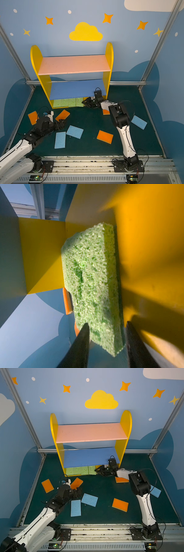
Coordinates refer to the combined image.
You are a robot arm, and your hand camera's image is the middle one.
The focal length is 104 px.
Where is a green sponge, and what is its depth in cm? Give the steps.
Location: (92, 279)
Edge pixels: (86, 229), (97, 343)
Span in the image = √((97 - 86)² + (343 - 229)²) = 115 px
Actual span ≈ 11.9 cm
Distance from the camera = focal length × actual span / span in the image = 104 × 11.9 / 115 = 10.8 cm
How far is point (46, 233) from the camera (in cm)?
31.5
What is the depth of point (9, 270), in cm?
18.3
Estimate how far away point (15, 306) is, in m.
0.19
